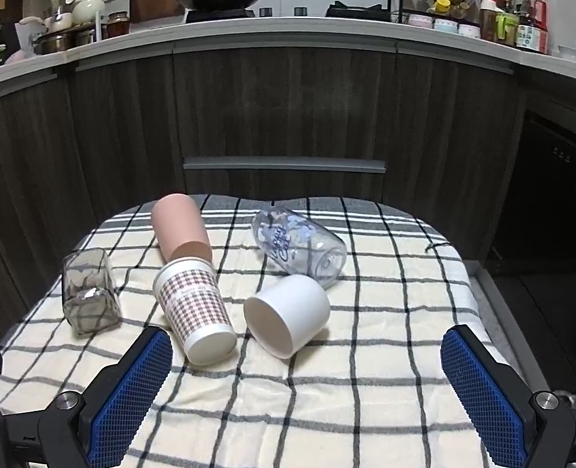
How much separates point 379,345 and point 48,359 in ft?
1.206

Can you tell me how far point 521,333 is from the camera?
0.782 metres

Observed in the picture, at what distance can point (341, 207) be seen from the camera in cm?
58.0

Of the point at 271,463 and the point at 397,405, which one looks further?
the point at 397,405

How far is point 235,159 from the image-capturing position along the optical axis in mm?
951

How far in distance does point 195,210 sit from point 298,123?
528 millimetres

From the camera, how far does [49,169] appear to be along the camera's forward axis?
812 mm

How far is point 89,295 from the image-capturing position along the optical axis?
12.31 inches

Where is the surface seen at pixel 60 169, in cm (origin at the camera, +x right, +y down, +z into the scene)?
(-71.4, -19.9, 86.8)

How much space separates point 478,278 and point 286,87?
941mm

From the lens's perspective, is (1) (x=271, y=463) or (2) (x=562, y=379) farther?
(2) (x=562, y=379)

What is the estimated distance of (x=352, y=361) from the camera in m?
0.312

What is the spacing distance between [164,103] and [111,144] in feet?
0.781

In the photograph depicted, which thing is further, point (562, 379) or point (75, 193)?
point (75, 193)

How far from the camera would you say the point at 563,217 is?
2.032 ft

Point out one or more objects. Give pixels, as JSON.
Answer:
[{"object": "smoky glass", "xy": [88, 296]}]

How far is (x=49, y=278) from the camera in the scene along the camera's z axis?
837 mm

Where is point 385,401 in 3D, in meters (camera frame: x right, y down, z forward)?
(0.087, 0.151, 0.268)
